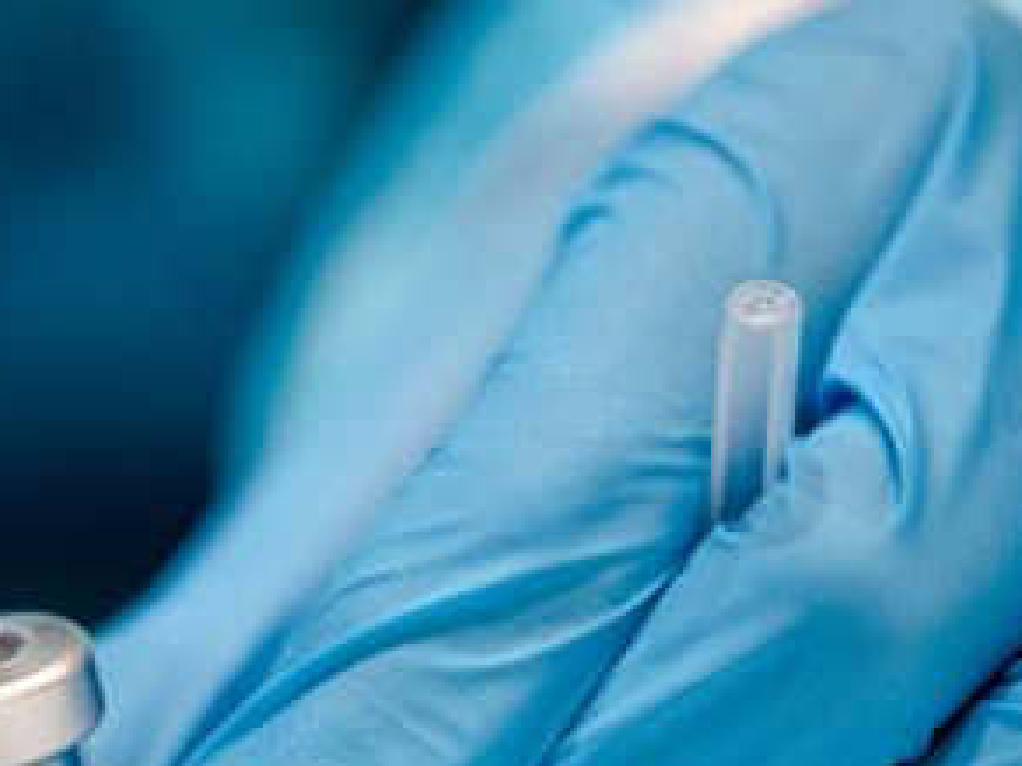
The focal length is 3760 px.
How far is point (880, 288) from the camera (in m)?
0.270
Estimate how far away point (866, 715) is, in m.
0.245
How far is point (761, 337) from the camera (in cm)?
24.8
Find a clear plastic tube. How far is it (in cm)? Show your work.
Pixel: (754, 393)
Edge pixels: (729, 519), (771, 281)
Span in pixels = √((771 − 729)² + (519 − 281)²) = 242 px
True span ≈ 1.6 cm
Distance = focal length × true span / span in pixels = 3760 × 1.6 / 242 = 24.9 cm
